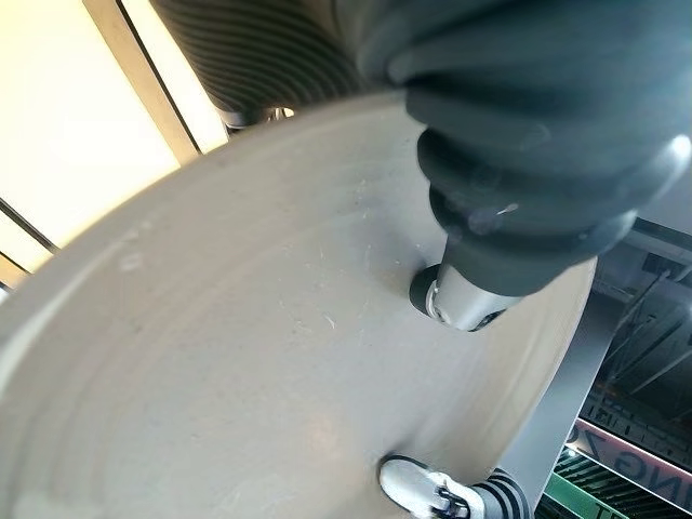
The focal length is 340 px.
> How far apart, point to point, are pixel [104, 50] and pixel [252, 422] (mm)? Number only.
987
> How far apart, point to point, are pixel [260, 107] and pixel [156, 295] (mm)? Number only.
50
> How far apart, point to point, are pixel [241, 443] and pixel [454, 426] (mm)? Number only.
113
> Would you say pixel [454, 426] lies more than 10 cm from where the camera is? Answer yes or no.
Yes.
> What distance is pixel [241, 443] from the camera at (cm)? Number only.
10.3
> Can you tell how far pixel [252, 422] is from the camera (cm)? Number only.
10.4
